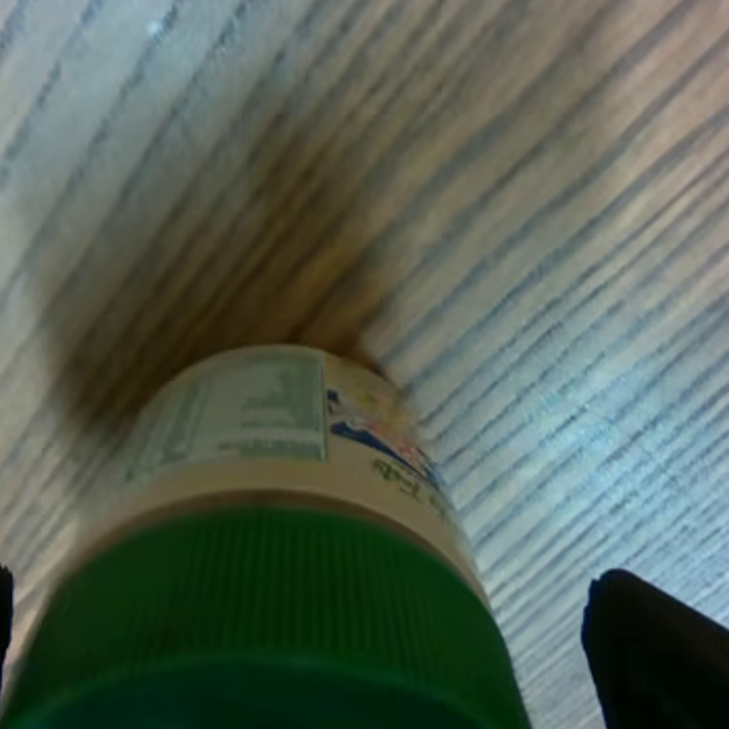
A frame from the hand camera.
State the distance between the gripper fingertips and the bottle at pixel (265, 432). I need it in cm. About 2.4 centimetres from the bottle at pixel (265, 432).
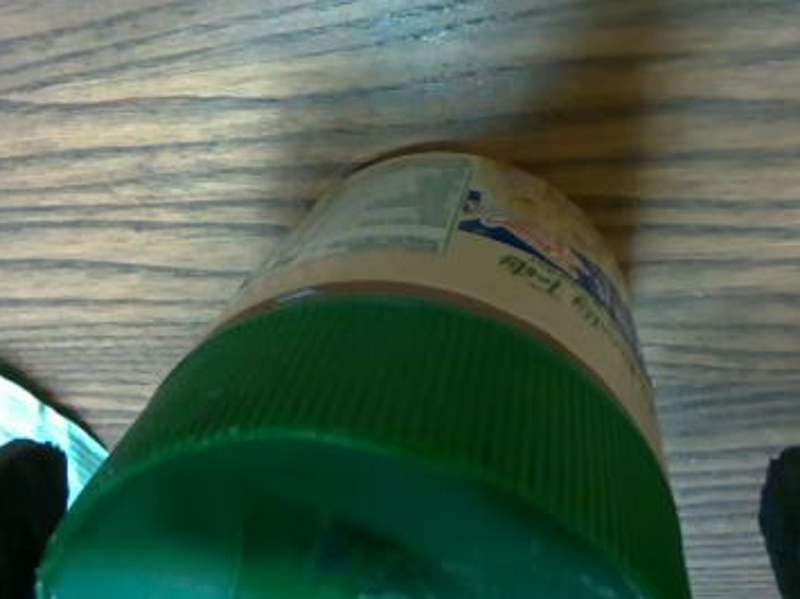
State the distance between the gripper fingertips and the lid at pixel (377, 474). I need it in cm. About 3.3 centimetres from the lid at pixel (377, 474).
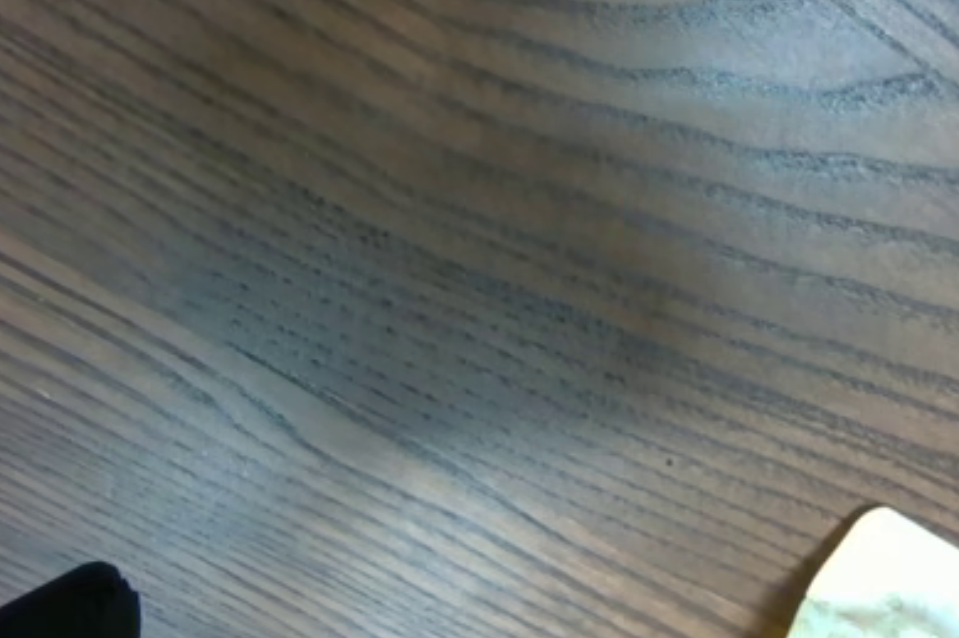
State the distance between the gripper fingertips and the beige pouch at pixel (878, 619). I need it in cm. About 13.0 centimetres from the beige pouch at pixel (878, 619).
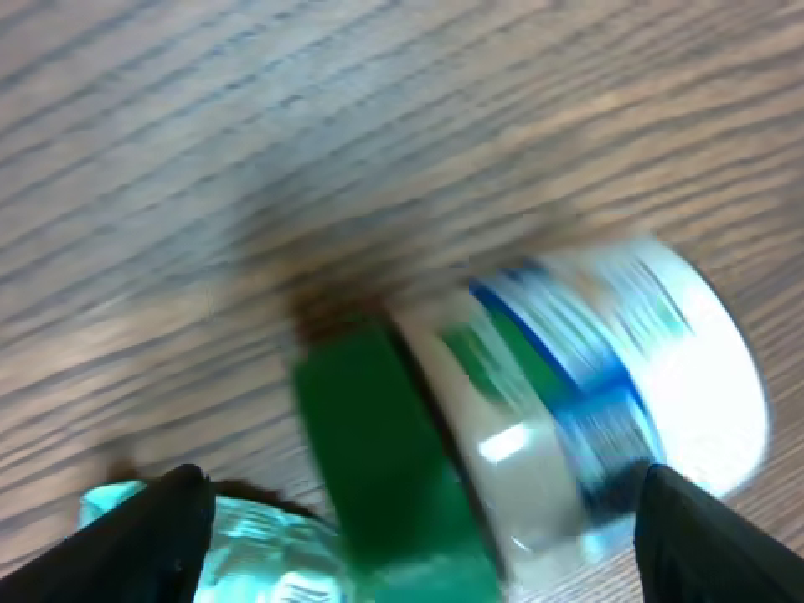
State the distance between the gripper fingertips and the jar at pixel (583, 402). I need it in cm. About 3.5 centimetres from the jar at pixel (583, 402).
